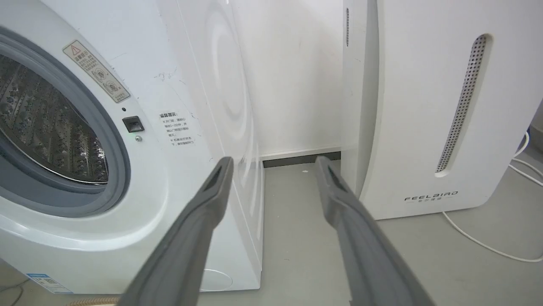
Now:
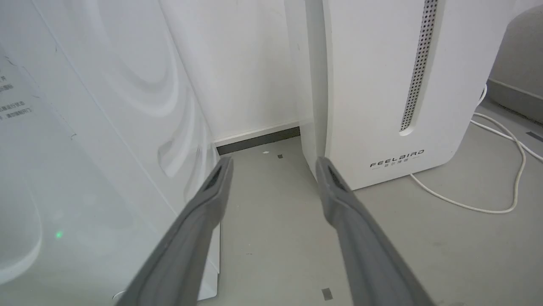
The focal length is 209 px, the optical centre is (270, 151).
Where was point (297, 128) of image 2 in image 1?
[338, 153]
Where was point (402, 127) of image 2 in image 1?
[438, 169]
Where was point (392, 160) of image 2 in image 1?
[426, 196]
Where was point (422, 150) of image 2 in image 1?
[456, 192]
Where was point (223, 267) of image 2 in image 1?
[264, 266]
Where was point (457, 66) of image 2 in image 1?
[494, 123]
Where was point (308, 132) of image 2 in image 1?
[349, 158]
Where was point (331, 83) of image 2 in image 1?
[378, 129]
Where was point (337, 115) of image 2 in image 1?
[380, 154]
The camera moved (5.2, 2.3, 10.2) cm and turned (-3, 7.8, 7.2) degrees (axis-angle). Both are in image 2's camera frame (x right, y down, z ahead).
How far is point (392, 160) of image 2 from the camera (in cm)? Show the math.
In image 1: (426, 196)
Lens distortion: small
Without the rotation = (426, 196) rotated by (3, -7.8, -7.2) degrees = (388, 165)
Parallax in y = 165 - 160 = 5 px, too small to triangulate
Depth ~ 51.5 cm
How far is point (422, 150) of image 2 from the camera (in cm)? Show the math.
In image 1: (456, 192)
Lens distortion: too large to triangulate
Depth ~ 51.2 cm
